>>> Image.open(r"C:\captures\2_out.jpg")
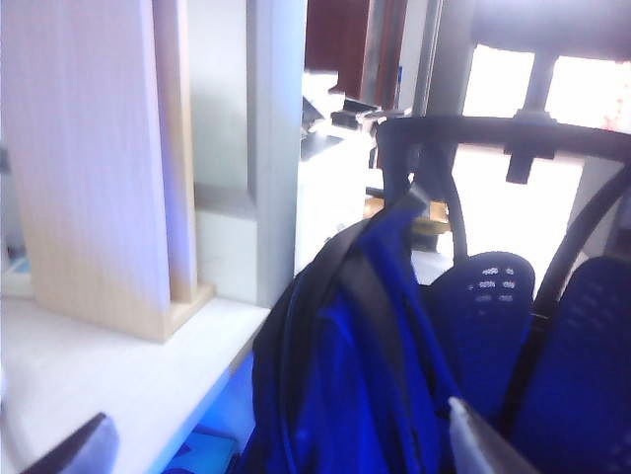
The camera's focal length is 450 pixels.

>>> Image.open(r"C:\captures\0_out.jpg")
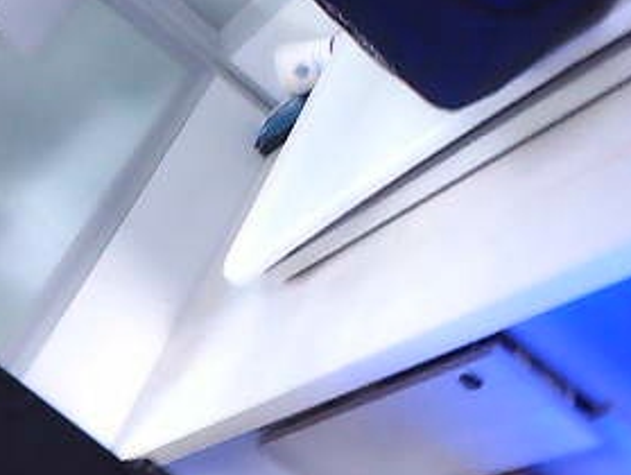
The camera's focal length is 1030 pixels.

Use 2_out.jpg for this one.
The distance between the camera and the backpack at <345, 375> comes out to 37.6 centimeters.
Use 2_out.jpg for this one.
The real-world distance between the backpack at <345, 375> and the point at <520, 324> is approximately 41.0 centimeters.
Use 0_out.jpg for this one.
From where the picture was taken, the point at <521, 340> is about 96.1 centimeters away.
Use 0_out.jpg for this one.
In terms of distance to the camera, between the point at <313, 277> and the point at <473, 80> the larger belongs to the point at <313, 277>.
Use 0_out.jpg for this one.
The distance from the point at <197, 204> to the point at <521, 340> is 46.2 centimeters.
